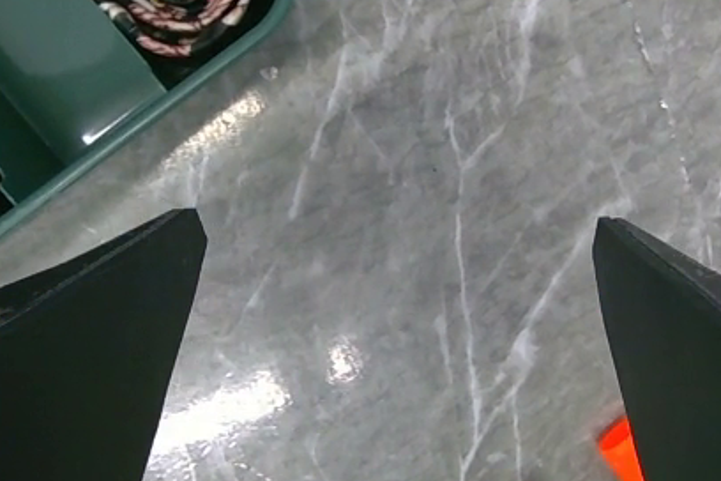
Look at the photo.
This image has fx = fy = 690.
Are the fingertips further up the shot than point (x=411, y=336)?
Yes.
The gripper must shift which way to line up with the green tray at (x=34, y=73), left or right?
From what I can see, left.
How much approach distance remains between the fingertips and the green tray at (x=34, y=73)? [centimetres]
12.6 centimetres in the pointing direction.
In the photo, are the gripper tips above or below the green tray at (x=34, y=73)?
The gripper tips appear below the green tray at (x=34, y=73) in the photo.
